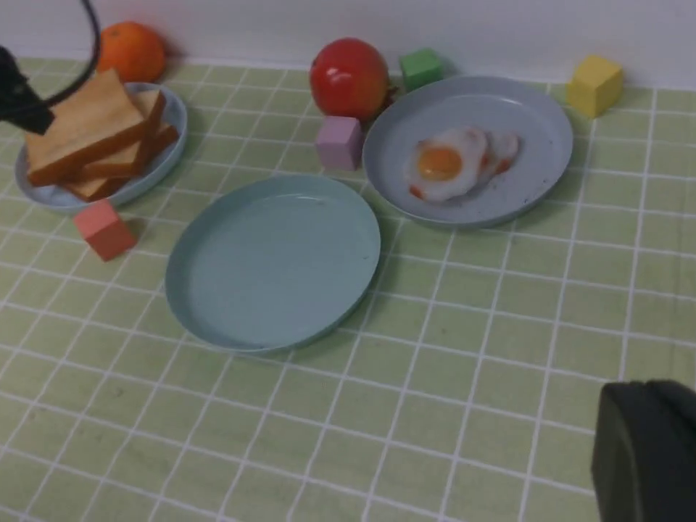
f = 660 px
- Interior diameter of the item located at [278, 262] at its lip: 170mm
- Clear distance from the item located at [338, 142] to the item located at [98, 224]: 186mm
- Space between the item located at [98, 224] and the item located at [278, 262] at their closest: 54mm
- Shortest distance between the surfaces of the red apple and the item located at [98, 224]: 207mm
